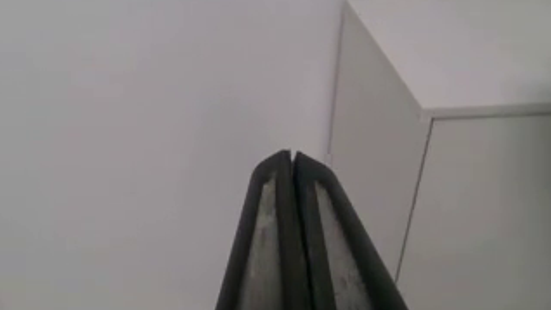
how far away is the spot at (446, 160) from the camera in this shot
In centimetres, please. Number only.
47.2
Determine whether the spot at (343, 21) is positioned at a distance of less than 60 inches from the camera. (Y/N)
Y
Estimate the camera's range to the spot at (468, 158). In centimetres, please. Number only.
47.5
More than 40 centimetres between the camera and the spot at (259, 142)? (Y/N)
Y
